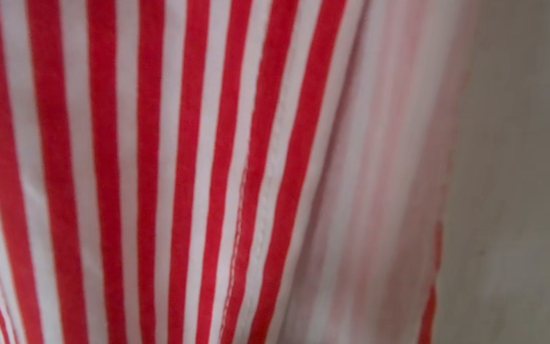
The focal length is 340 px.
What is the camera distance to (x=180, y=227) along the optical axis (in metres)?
0.089

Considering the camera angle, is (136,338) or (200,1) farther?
(136,338)

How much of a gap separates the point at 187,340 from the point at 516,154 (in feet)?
0.312

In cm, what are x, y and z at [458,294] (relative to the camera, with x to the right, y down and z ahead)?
(3.9, 2.5, 7.2)

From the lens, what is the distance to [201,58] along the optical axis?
0.242 ft

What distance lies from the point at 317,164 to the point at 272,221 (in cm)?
1.6

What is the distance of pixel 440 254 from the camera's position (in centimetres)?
7.0

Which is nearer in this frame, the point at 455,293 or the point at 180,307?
the point at 455,293

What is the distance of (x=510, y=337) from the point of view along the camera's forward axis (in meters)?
0.071

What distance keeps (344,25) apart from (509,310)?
63mm

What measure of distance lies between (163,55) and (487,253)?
78 mm

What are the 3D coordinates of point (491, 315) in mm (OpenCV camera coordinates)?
(46, 29, 71)

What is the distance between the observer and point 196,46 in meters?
0.073

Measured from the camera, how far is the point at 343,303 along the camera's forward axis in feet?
0.254

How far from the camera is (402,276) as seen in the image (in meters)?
0.073

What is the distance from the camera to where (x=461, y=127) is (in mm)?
63

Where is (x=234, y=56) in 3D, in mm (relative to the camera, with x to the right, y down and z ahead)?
(-8, -22, 72)

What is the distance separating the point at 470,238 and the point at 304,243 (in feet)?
0.110

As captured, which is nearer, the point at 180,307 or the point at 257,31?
the point at 257,31

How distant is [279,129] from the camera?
0.073 metres
